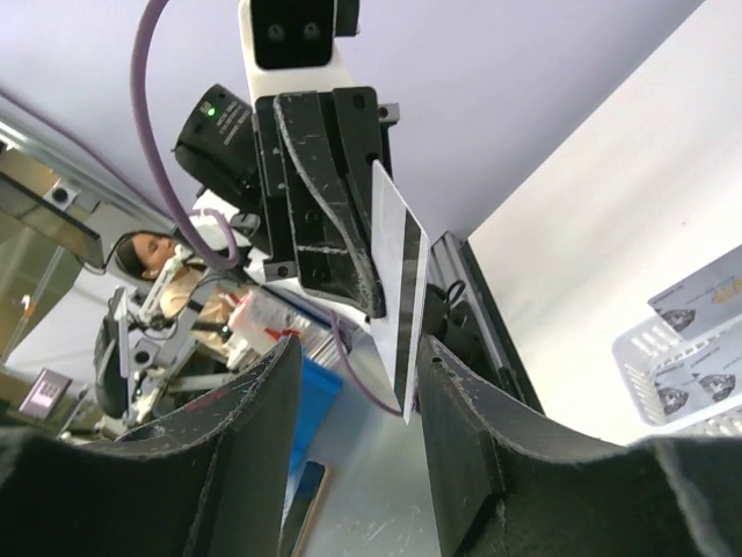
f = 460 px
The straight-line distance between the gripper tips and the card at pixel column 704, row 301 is 341 millimeters.
